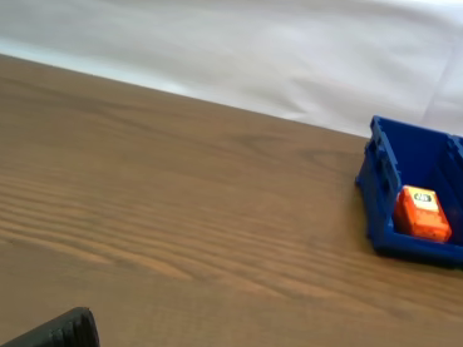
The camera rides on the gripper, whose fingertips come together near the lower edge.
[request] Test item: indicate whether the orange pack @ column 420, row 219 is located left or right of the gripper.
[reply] Right.
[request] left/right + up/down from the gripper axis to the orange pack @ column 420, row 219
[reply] Right: 0.111 m and down: 0.125 m.
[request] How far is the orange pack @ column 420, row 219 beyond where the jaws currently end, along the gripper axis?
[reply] Approx. 0.267 m.
